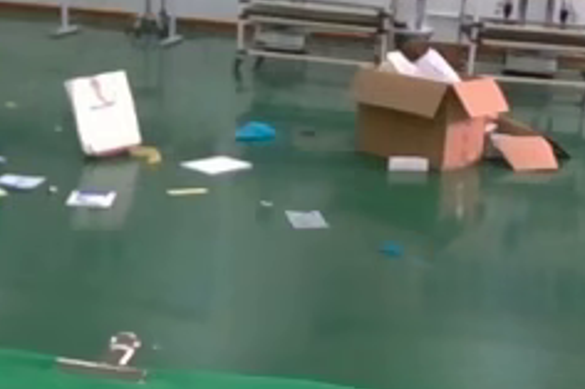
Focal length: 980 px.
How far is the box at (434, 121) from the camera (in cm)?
439.4
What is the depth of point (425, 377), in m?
2.525
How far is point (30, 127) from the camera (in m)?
4.374
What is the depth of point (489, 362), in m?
2.625
